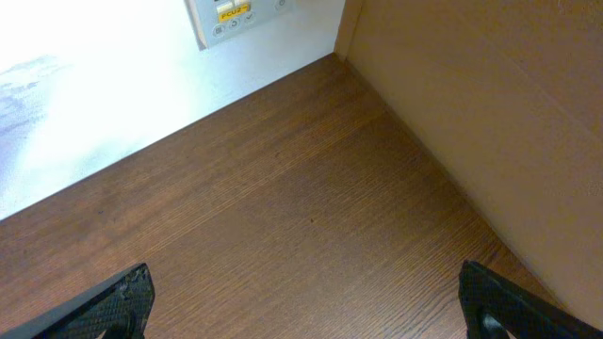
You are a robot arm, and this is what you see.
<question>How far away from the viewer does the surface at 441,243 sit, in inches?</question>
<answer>From the lens, the surface at 441,243 is about 16.8 in away.</answer>
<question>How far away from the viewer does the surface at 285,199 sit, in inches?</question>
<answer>From the lens, the surface at 285,199 is about 17.1 in away.</answer>
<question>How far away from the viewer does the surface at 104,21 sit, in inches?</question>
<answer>From the lens, the surface at 104,21 is about 10.9 in away.</answer>
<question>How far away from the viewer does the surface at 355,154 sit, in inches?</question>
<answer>From the lens, the surface at 355,154 is about 18.5 in away.</answer>
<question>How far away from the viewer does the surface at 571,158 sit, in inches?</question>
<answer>From the lens, the surface at 571,158 is about 12.7 in away.</answer>
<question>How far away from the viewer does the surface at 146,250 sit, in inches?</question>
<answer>From the lens, the surface at 146,250 is about 15.5 in away.</answer>
